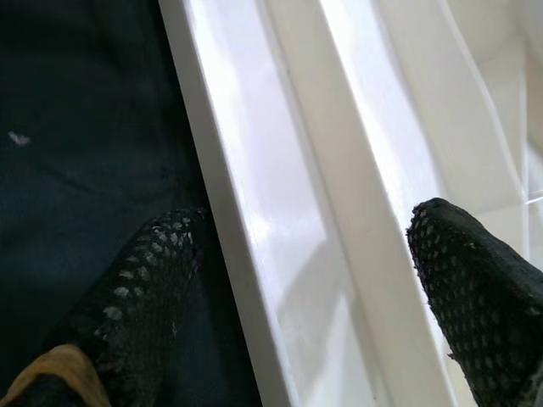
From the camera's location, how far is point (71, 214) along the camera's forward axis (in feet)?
0.377

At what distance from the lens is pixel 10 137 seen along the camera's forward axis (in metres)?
0.113

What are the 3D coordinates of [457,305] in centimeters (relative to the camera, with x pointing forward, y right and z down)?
(7.4, 4.0, 2.3)

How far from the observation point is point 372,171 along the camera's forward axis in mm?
130

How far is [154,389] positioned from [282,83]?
0.128m

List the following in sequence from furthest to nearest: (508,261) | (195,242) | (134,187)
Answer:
(134,187), (195,242), (508,261)

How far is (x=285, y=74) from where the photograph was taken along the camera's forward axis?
6.15 inches

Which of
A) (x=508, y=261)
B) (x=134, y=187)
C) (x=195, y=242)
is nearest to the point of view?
(x=508, y=261)

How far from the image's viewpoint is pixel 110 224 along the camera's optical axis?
0.119 m

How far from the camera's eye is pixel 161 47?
0.145 m

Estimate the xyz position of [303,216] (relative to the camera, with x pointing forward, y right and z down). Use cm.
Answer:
(13.8, 1.3, 0.7)

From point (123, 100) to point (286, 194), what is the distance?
0.240 ft

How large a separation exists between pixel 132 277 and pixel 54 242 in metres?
0.064

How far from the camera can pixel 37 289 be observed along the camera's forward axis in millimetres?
105

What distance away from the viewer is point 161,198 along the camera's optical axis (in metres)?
0.129

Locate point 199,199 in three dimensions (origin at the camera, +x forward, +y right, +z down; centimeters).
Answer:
(13.7, -2.9, 0.0)

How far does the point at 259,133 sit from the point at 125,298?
0.092 meters

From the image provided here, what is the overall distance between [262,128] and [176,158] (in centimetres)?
3.7

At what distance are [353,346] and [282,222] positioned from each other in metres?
0.055

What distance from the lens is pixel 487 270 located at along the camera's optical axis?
2.60 inches

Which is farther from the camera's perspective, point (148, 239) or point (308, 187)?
point (308, 187)

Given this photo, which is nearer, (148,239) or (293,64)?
(148,239)
